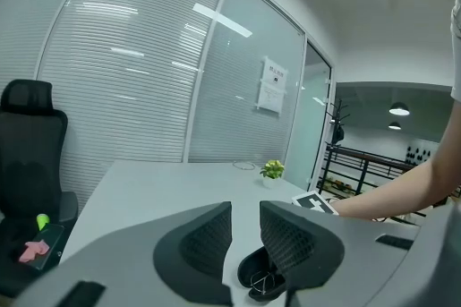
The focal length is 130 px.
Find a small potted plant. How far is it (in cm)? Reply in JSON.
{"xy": [273, 170], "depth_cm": 68.3}
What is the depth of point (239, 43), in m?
0.917
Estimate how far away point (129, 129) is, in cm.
63.7
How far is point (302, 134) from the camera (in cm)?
164.4
